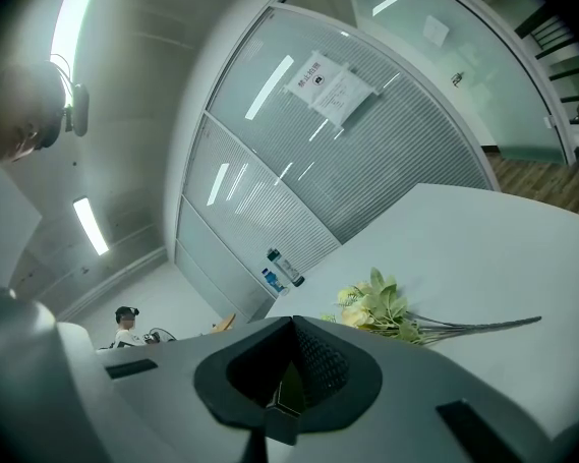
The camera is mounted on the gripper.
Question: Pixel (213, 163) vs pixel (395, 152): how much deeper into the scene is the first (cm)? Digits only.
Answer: 66.2

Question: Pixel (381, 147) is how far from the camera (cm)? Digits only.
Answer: 76.3

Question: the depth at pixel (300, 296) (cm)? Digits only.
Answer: 67.2

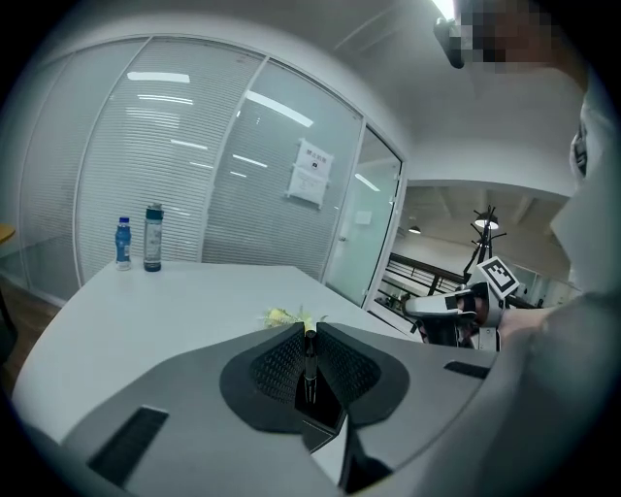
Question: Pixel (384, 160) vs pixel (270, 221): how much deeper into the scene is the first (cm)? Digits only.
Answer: 76.1

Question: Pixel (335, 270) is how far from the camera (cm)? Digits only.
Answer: 236.9

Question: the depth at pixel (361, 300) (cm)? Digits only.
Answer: 204.1

